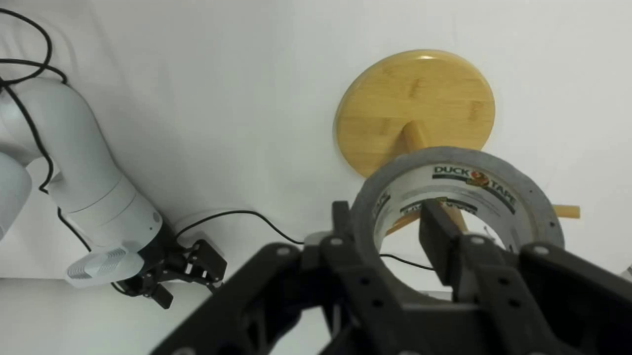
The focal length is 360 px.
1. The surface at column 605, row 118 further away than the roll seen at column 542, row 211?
yes
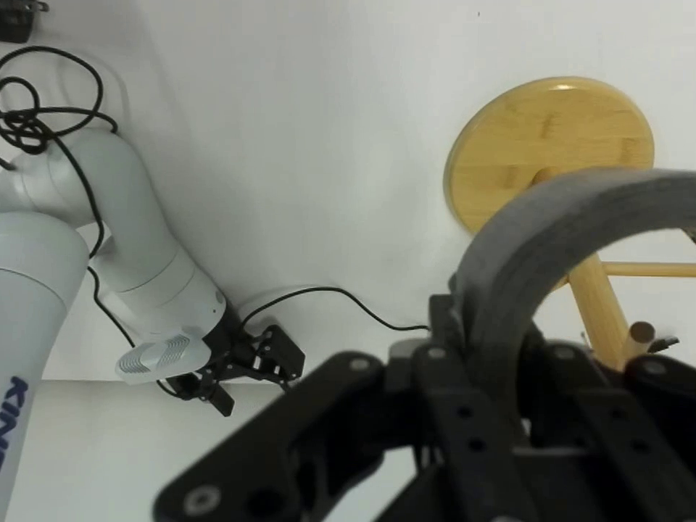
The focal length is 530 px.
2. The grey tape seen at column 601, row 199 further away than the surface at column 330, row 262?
no
